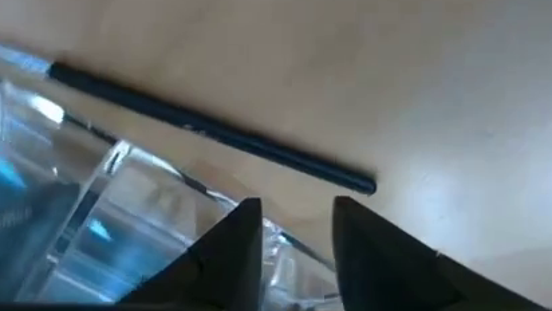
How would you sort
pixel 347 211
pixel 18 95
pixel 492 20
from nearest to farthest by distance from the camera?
pixel 492 20 → pixel 347 211 → pixel 18 95

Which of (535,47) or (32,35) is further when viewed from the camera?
(32,35)

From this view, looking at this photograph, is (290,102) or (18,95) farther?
(18,95)

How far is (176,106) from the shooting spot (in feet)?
0.39

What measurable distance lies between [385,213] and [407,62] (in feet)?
0.19

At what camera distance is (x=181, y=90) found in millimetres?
113

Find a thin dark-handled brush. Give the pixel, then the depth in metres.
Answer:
[184, 126], 0.125 metres

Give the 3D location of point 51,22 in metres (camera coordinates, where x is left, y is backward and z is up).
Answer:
(0.058, -0.107, 0.034)

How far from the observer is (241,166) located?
13.2 cm

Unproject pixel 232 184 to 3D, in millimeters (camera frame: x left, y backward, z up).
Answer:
(14, -142, -9)

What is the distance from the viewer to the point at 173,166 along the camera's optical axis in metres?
0.14

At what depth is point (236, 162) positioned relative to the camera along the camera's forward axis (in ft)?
0.43

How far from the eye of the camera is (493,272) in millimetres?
138

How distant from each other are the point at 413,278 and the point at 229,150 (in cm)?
7.1

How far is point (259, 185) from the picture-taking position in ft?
0.45

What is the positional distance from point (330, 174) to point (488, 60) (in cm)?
5.3

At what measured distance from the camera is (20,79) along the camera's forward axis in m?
0.13

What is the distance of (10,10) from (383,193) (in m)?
0.11

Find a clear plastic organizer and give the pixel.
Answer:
(23, 216)
